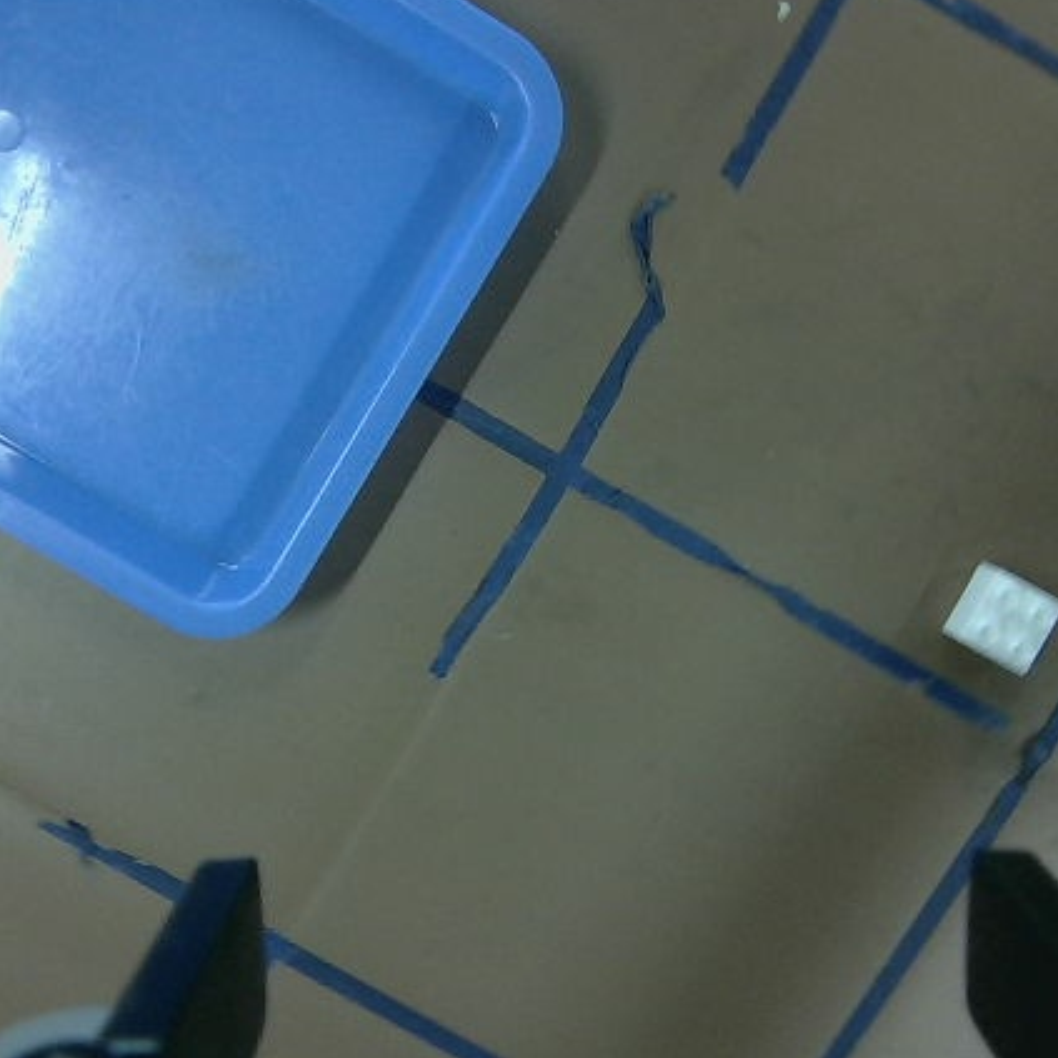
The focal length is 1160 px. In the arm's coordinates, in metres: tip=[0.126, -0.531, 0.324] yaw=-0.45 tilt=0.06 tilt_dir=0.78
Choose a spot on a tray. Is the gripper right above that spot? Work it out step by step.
Tray: pixel (126, 181)
Going straight down, the gripper lands at: (540, 572)
Gap right in the image ≈ -0.165 m
Gap up in the image ≈ 0.162 m
Image right, in the arm's axes = (cos(yaw), sin(yaw)) = (cos(-0.45), sin(-0.45)) = (0.900, -0.435)
Image up, in the arm's axes = (-sin(yaw), cos(yaw)) = (0.435, 0.900)
Move = gap right × image right + gap up × image up = -0.165 × (0.900, -0.435) + 0.162 × (0.435, 0.900) = (-0.078, 0.218) m
Target = tip + move = (0.126, -0.531) + (-0.078, 0.218) = (0.048, -0.313) m
Length of the move = √((-0.078)² + 0.218²) = 0.232 m
Lined up (within 0.02 m)? 0.232 ≥ 0.02, so no
